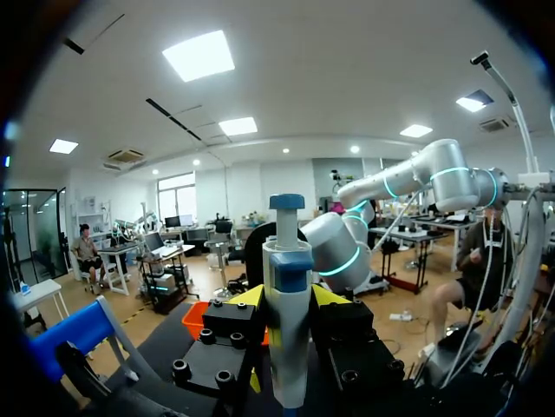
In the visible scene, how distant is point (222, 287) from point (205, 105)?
2720mm

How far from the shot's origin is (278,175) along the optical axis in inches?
208.29

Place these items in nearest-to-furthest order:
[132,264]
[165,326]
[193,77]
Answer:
[165,326] → [193,77] → [132,264]

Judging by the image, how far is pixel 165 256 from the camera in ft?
5.533

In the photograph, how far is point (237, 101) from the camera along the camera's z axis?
6.888ft

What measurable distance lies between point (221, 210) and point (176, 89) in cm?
401.6

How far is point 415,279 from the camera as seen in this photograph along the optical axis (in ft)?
6.967

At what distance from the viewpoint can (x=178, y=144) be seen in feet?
10.263

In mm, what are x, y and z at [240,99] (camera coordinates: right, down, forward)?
(-620, -1598, 2069)

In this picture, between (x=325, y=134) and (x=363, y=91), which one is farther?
(x=325, y=134)

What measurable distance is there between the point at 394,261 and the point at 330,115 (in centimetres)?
291.2

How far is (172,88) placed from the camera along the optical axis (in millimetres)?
1406

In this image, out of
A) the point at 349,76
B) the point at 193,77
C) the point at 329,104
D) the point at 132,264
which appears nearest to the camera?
the point at 193,77

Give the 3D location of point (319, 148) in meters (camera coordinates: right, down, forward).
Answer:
(0.856, -1.774, 4.491)

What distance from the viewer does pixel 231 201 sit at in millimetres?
5146

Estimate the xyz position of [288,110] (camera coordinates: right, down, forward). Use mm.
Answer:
(29, -1692, 2574)

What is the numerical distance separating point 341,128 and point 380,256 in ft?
9.041

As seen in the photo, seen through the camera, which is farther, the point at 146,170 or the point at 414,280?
the point at 146,170

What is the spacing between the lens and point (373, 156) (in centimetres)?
533.3

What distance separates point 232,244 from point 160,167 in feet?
9.734

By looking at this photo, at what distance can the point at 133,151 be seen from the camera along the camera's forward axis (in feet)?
8.741

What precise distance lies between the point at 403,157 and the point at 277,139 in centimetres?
458.6

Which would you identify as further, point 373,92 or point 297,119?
point 297,119
